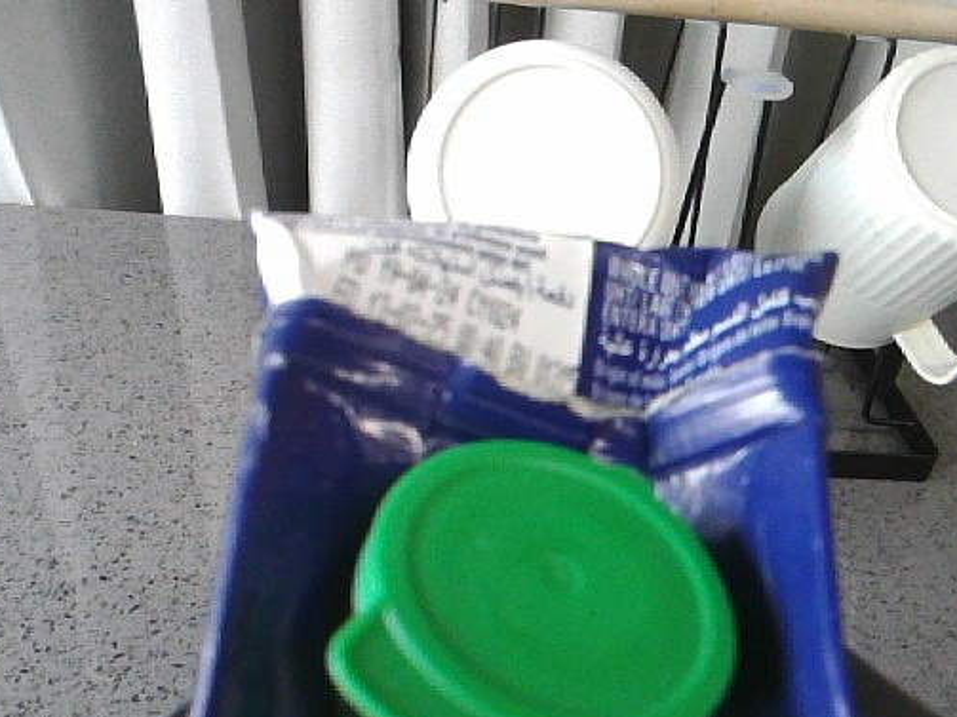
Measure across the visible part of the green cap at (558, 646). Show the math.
Actual span: about 2.9 cm
Endpoints: (356, 578), (718, 701)
Apparent span = sqrt((718 - 356)^2 + (701 - 578)^2) = 382 px
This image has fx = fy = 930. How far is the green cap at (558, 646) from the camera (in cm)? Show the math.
Depth = focal length * actual span / apparent span = 930 * 2.9 / 382 = 7.1 cm
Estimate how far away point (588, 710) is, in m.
0.067
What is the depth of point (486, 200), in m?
0.291
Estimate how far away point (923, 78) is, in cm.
31.0
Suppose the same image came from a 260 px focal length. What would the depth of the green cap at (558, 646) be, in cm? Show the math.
Depth = focal length * actual span / apparent span = 260 * 2.9 / 382 = 2.0 cm
